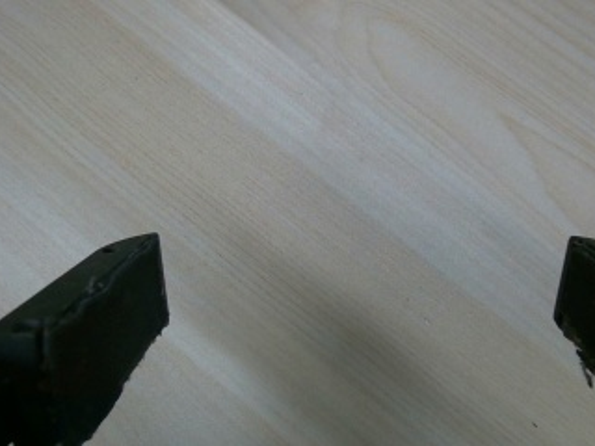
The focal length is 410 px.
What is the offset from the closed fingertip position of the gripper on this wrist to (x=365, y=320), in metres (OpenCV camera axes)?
(0.008, 0.029, 0.034)

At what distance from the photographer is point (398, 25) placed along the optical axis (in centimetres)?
17.1

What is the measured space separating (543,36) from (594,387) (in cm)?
14.6

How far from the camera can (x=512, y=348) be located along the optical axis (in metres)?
0.144

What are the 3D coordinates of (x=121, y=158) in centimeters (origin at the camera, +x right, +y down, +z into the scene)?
(-6.7, -2.5, 15.9)

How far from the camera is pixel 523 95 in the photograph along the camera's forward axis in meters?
0.165

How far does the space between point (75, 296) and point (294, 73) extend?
0.129 m

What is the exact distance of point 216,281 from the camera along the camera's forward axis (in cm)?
14.9

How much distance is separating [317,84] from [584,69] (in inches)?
4.64

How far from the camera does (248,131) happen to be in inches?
6.35

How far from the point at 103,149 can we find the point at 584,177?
0.192 metres

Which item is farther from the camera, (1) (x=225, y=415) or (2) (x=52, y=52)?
(2) (x=52, y=52)

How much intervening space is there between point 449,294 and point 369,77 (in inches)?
3.68

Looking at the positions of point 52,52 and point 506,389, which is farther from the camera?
point 52,52

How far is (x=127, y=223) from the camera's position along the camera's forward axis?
6.06 inches

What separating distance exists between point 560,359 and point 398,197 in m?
0.085

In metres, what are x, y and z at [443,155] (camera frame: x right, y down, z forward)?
(0.059, -0.027, 0.159)

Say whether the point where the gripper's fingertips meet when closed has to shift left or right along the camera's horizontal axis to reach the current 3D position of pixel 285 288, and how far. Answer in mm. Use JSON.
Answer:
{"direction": "left", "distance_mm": 21}

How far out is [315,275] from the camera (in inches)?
5.88

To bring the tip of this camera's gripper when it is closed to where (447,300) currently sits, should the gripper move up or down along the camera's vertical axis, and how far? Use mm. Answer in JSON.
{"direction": "down", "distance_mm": 22}

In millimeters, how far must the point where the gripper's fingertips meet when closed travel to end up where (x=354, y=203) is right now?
46

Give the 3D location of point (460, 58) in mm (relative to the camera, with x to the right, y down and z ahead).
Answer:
(70, -70, 168)

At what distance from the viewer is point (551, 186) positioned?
0.156 meters

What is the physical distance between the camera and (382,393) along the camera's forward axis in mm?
141
